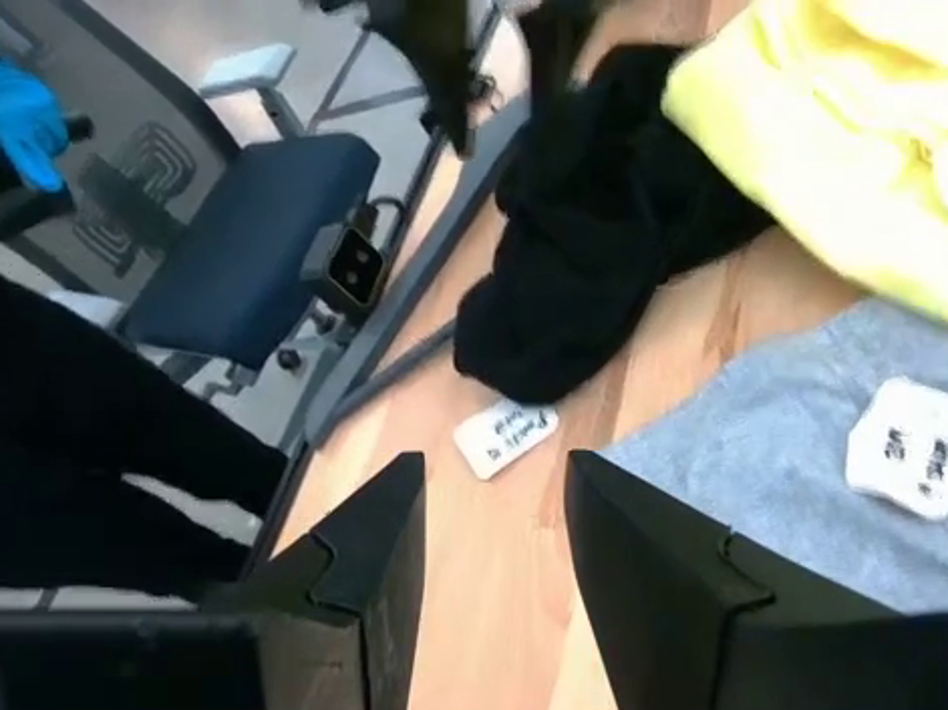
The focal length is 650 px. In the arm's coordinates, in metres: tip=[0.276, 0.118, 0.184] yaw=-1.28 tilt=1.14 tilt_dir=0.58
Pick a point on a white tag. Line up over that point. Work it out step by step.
White tag: at (496, 435)
Spot straight below the gripper: (716, 689)
Gap right in the picture ≈ -0.077 m
Gap up in the picture ≈ 0.135 m
Picture right, in the arm's axes = (cos(yaw), sin(yaw)) = (cos(-1.28), sin(-1.28)) = (0.287, -0.958)
Picture up, in the arm's axes = (-sin(yaw), cos(yaw)) = (0.958, 0.287)
Move = gap right × picture right + gap up × picture up = -0.077 × (0.287, -0.958) + 0.135 × (0.958, 0.287) = (0.107, 0.113) m
Goal = tip + move = (0.276, 0.118) + (0.107, 0.113) = (0.383, 0.231) m
Distance to move = √(0.107² + 0.113²) = 0.156 m
Lined up already (within 0.02 m)? 0.156 ≥ 0.02, so no
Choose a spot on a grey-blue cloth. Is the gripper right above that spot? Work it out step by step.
Grey-blue cloth: at (741, 453)
Spot straight below the gripper: (716, 689)
Gap right in the picture ≈ 0.033 m
Gap up in the picture ≈ 0.084 m
Picture right, in the arm's axes = (cos(yaw), sin(yaw)) = (cos(-1.28), sin(-1.28)) = (0.287, -0.958)
Picture up, in the arm's axes = (-sin(yaw), cos(yaw)) = (0.958, 0.287)
Move = gap right × picture right + gap up × picture up = 0.033 × (0.287, -0.958) + 0.084 × (0.958, 0.287) = (0.090, -0.008) m
Goal = tip + move = (0.276, 0.118) + (0.090, -0.008) = (0.366, 0.110) m
Distance to move = √(0.090² + (-0.008)²) = 0.090 m
Lined up (within 0.02 m)? 0.090 ≥ 0.02, so no
